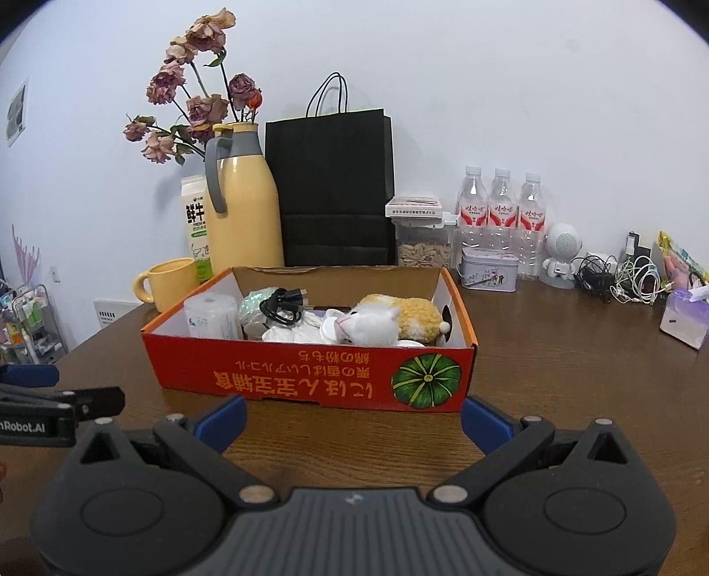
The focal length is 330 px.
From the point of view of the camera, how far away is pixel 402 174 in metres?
0.65

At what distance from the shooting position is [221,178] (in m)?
0.48

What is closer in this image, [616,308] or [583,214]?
[616,308]

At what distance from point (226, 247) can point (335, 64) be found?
473 mm

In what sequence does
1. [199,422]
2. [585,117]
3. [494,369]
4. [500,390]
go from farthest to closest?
[585,117] → [494,369] → [500,390] → [199,422]

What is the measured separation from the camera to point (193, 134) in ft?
1.65

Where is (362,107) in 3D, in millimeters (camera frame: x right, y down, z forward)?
(15, -452, 599)

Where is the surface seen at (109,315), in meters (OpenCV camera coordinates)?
(-1.000, -0.016, 1.066)

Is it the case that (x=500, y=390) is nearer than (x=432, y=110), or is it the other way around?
(x=500, y=390)

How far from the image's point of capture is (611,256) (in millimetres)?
587

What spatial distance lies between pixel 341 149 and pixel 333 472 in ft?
1.77

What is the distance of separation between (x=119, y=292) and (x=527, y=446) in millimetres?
1326

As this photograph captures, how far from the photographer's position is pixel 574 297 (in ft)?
1.76

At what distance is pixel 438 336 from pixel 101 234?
47.57 inches

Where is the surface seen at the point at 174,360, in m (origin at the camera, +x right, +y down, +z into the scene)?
(-0.183, 0.041, 0.296)

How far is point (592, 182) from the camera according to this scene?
1.757 feet

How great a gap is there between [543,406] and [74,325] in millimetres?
1857

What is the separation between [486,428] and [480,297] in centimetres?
46.8

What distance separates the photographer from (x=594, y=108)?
0.46 metres

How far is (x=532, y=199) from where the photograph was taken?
0.56 meters

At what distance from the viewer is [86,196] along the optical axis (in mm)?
863

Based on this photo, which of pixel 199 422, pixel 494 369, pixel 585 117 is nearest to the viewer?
pixel 199 422

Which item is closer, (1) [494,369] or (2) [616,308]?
(1) [494,369]
